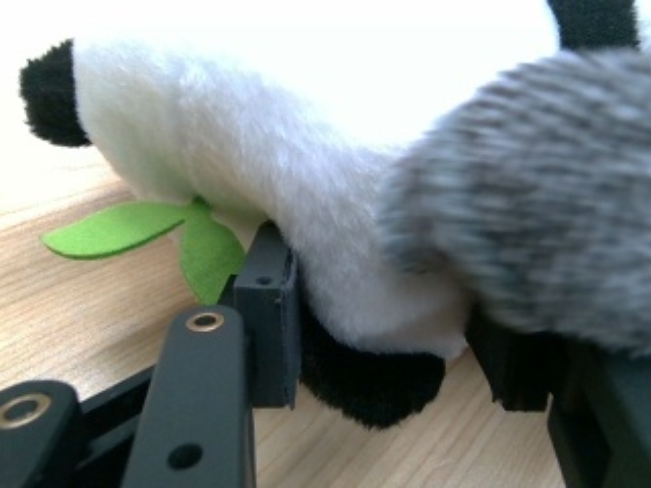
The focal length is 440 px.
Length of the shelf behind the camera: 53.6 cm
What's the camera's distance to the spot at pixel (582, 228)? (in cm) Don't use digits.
six centimetres
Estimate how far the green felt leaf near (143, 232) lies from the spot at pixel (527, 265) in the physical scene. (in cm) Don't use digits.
eight centimetres
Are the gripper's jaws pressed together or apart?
The jaws are apart, with soft plush between them.
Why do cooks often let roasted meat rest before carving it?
Resting helps the meat hold on to its juices when it is cut.
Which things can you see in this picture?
black-and-white plush toy, green felt leaves, fuzzy grey object, black gripper, wooden surface
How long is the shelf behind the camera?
53.6 cm
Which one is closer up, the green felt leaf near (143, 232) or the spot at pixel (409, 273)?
the spot at pixel (409, 273)
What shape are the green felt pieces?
pointed ovals, like leaves
